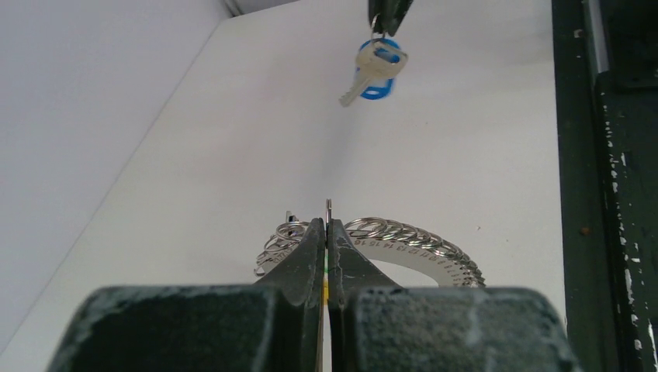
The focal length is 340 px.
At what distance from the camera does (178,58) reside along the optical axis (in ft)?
2.408

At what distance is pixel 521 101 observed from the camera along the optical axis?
38.3 centimetres

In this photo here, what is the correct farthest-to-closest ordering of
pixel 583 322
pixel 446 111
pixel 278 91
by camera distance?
pixel 278 91
pixel 446 111
pixel 583 322

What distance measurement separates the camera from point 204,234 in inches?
18.19

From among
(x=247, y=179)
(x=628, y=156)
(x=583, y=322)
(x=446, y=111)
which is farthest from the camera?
(x=247, y=179)

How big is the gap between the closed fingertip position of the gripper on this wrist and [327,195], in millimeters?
269

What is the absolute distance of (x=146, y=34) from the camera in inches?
26.17

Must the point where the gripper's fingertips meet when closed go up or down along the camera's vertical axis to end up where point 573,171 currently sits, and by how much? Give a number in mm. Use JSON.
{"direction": "up", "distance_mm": 34}

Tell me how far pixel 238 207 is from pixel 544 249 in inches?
14.25

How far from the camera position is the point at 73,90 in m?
0.556

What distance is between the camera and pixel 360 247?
0.158 meters

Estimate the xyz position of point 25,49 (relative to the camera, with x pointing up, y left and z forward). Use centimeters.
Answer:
(21.0, 46.2, 50.0)

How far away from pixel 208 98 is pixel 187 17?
247mm

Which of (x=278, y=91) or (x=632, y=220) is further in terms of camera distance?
(x=278, y=91)

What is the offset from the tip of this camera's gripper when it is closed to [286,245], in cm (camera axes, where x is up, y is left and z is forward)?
(-1.0, 2.0, 1.5)

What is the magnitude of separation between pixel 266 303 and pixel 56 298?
649 millimetres

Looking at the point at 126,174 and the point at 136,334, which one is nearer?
the point at 136,334

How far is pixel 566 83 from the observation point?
0.381 m

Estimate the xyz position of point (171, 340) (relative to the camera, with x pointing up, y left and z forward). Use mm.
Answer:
(-14, 15, 30)

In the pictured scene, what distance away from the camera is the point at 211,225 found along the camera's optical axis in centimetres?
46.5

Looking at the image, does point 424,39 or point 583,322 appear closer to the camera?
point 583,322

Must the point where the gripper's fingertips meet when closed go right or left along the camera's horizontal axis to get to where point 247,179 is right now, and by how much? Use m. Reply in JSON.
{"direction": "left", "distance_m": 0.121}

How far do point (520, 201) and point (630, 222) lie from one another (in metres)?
0.083

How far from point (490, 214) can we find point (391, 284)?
0.287 metres

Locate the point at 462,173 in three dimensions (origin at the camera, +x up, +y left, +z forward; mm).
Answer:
(16, -142, 364)

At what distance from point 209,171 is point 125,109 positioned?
25.6 cm

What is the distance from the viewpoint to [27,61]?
0.502 meters
